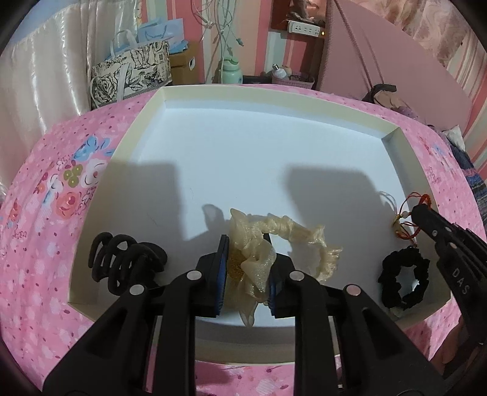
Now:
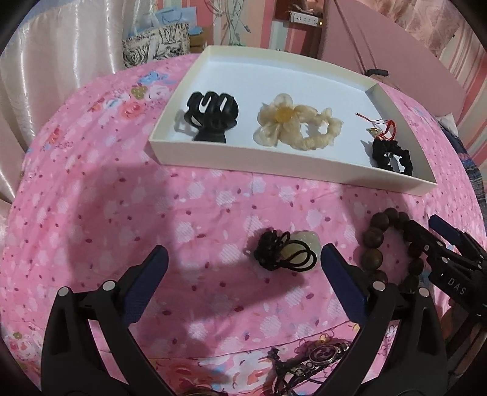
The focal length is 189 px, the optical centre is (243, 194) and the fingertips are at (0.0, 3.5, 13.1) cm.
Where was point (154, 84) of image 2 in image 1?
[91, 159]
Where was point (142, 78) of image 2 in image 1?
[77, 151]
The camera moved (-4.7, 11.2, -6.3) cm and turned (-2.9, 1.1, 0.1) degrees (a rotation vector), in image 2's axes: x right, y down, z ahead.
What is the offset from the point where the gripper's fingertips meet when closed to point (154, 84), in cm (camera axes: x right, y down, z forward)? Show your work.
Same point in image 1: (91, 159)
Lens distortion: too large to triangulate
Depth ≈ 21.6 cm
Right of the camera ≈ -12.8 cm
Down from the camera ≈ -15.8 cm
From the fingertips = (right, down, depth) - fingertips = (-12.8, -15.8, 21.6) - (0.0, 3.5, 13.1) = (-12.8, -19.3, 8.5) cm
Between the fingers? no
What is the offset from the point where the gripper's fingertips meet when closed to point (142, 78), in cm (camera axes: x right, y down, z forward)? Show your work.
Same point in image 1: (77, 151)
Lens distortion: too large to triangulate
Depth ≈ 20.6 cm
Right of the camera ≈ -14.7 cm
Down from the camera ≈ -16.8 cm
From the fingertips = (right, down, depth) - fingertips = (-14.7, -16.8, 20.6) - (0.0, 3.5, 13.1) = (-14.7, -20.3, 7.5) cm
Between the fingers? no
